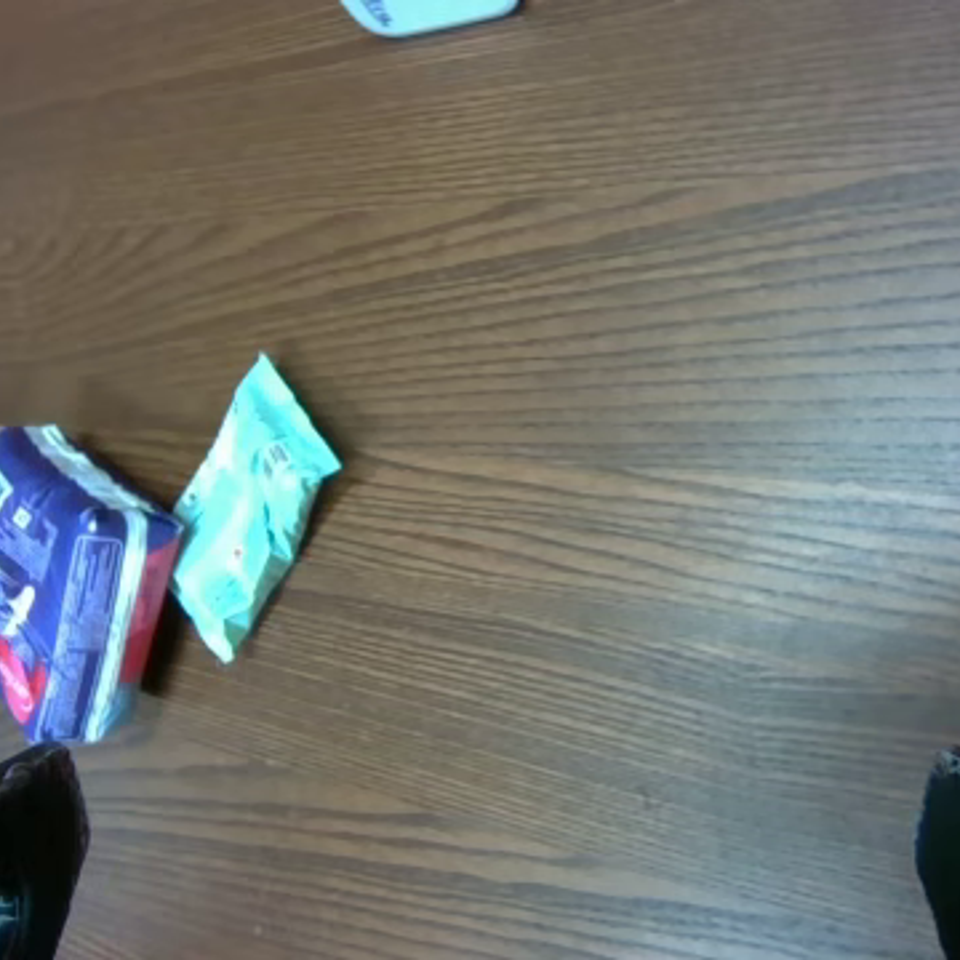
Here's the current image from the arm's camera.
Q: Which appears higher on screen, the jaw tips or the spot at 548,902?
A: the jaw tips
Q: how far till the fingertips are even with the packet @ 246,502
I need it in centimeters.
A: approx. 30.5 centimeters
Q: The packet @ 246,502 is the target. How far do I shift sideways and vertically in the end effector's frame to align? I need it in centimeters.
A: 12.3 centimeters to the left / 11.5 centimeters down
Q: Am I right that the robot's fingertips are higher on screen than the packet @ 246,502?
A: no
